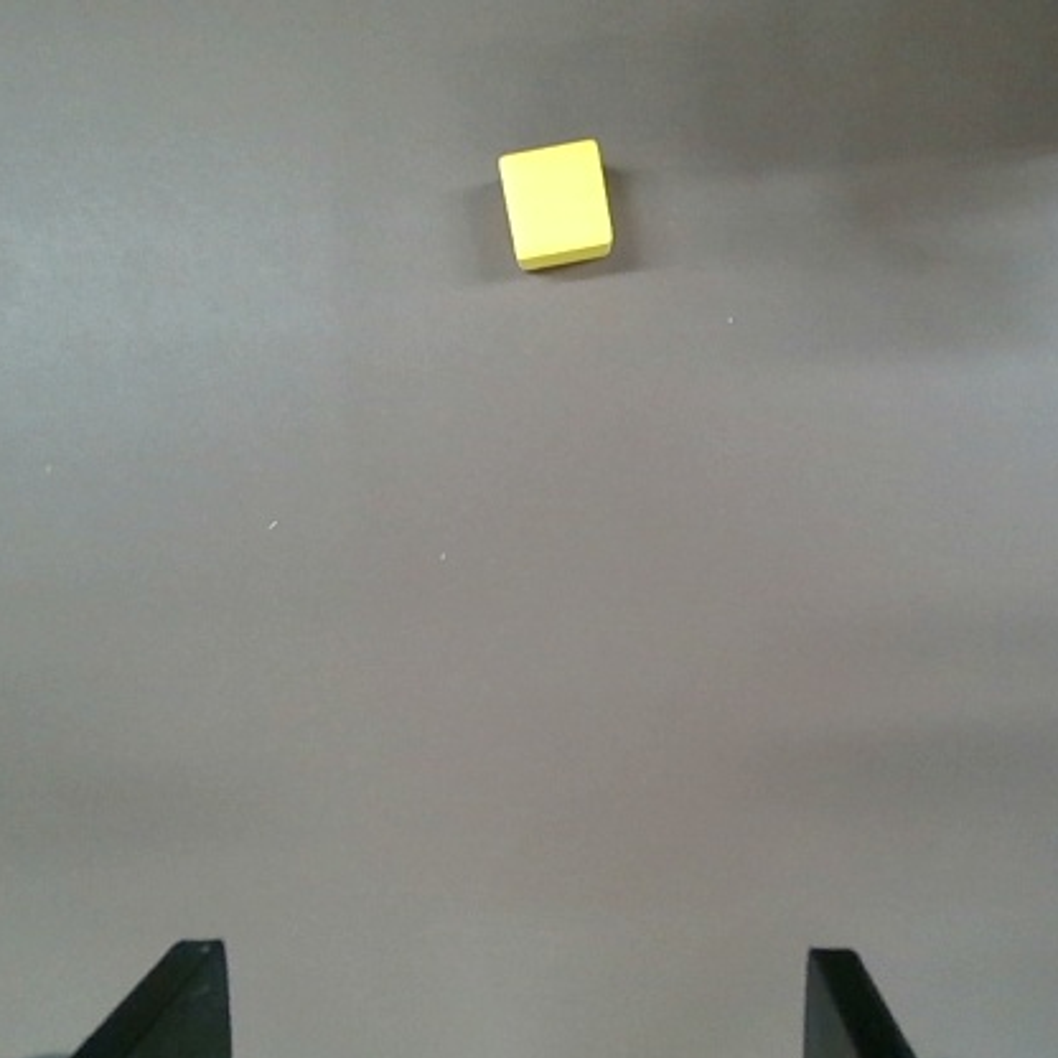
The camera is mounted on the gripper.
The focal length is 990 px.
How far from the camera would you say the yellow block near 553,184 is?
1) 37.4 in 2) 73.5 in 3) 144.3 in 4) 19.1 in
4)
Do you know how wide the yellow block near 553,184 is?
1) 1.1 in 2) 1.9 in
2)
